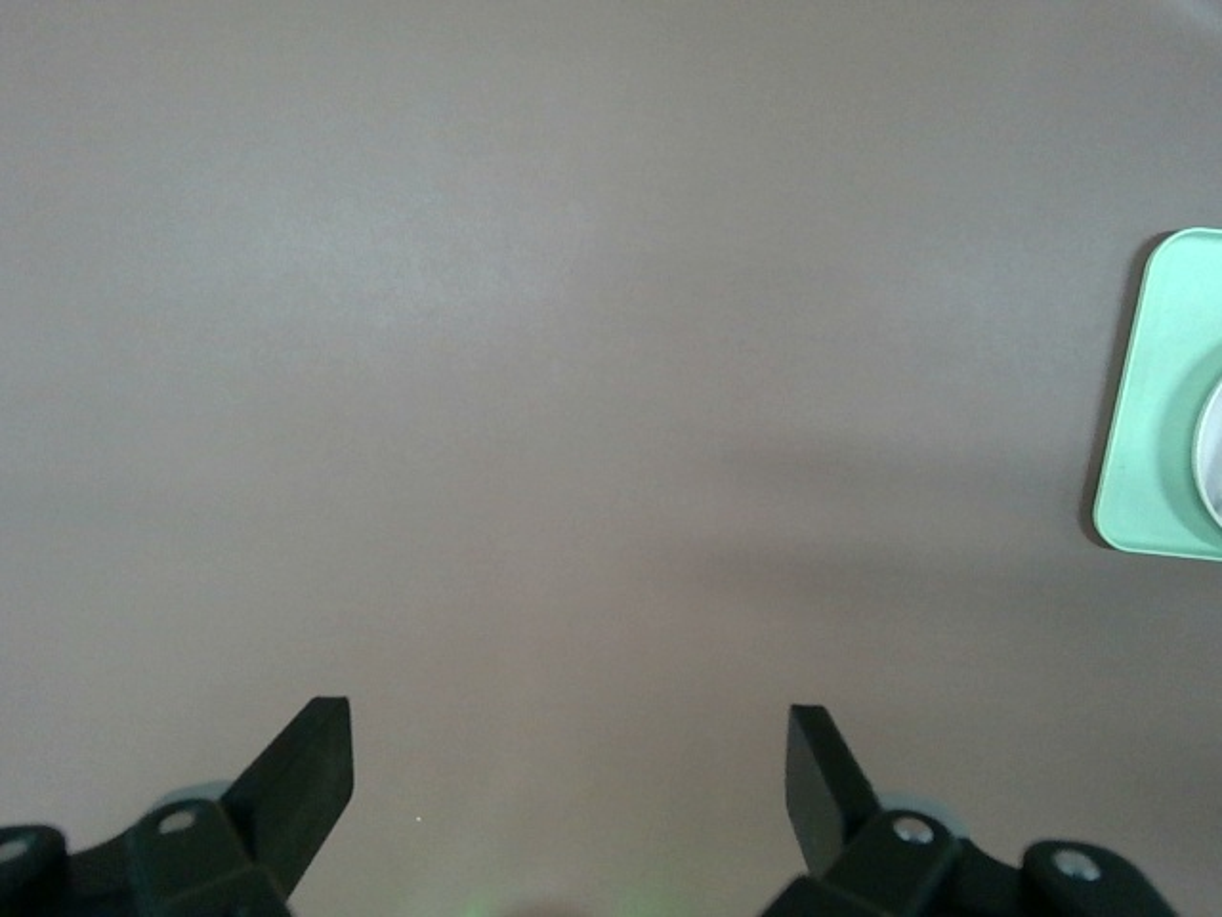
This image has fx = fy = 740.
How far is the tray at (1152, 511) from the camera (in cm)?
61.7
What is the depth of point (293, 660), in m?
0.65
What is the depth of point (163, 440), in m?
0.63
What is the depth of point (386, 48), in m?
0.59
